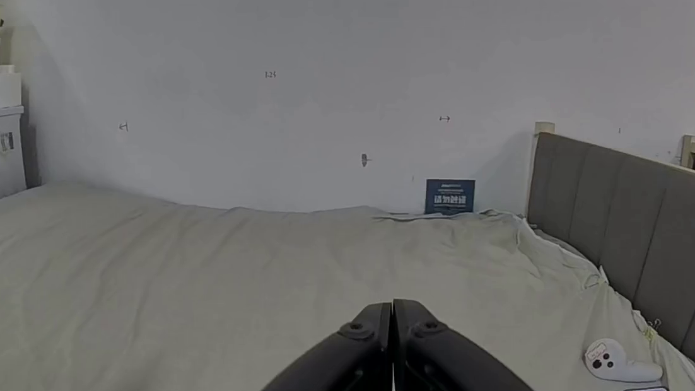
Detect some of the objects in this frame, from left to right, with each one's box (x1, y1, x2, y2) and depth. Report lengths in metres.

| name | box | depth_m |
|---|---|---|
| dark blue box | [424, 179, 475, 215] | 1.271 |
| white VR controller | [583, 338, 663, 382] | 0.426 |

